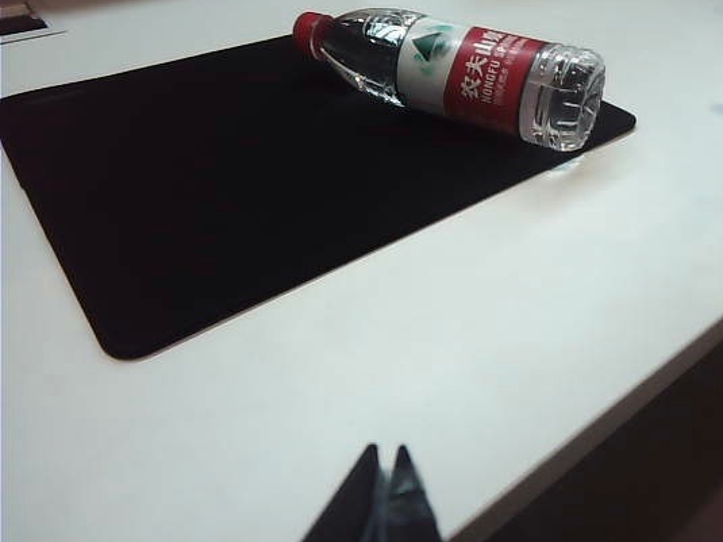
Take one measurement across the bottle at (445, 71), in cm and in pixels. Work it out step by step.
Real size ≈ 5.8 cm
Edges: (436, 113), (456, 24)
Apparent size = sqrt((456 - 436)^2 + (113 - 24)^2) = 91 px
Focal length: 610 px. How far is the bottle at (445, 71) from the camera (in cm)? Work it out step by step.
Depth = focal length * real size / apparent size = 610 * 5.8 / 91 = 38.9 cm
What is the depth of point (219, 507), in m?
0.21
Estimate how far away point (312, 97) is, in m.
0.44
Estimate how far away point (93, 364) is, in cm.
25.2
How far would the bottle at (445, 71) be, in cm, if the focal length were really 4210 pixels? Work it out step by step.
Depth = focal length * real size / apparent size = 4210 * 5.8 / 91 = 268.3 cm
